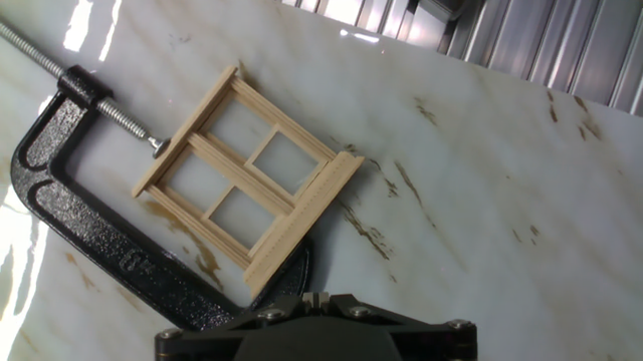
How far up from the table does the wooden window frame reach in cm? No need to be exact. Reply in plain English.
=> The wooden window frame rises 2cm from the table.
